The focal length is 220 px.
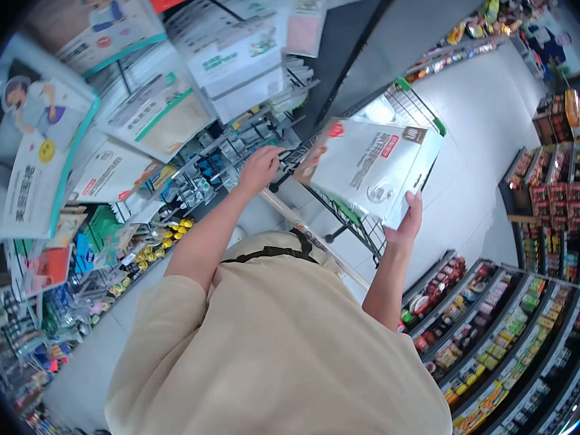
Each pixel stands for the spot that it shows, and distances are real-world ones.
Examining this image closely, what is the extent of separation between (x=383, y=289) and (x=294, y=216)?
311 millimetres

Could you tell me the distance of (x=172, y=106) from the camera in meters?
0.362

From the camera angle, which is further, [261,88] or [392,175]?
[261,88]

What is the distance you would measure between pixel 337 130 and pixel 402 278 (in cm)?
35.7

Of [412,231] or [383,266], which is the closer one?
[412,231]

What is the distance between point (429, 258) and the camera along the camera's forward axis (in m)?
1.649

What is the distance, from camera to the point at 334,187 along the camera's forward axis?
1.359 feet

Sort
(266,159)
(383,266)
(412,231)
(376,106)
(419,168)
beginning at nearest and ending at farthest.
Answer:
(419,168)
(412,231)
(383,266)
(266,159)
(376,106)

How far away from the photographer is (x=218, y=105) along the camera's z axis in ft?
1.408

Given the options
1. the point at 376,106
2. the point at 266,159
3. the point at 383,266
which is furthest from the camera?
the point at 376,106

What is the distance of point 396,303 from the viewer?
403 millimetres

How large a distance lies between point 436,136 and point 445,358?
4.320 ft

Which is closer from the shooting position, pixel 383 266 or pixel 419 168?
pixel 419 168

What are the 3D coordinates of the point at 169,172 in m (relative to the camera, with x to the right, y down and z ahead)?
(-0.443, -0.166, 0.722)

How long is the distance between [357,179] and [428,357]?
1.308 meters

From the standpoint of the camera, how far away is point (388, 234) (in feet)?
1.388

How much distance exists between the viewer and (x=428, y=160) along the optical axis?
334 mm

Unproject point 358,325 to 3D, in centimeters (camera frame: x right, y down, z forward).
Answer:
(9.1, 14.7, 26.6)

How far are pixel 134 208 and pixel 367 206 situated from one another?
0.729 m

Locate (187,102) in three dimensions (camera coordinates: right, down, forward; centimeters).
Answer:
(-21.9, -24.5, 39.2)

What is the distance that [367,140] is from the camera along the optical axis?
0.405 metres

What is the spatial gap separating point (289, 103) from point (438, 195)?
160.2cm

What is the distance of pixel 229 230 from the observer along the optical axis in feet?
1.445
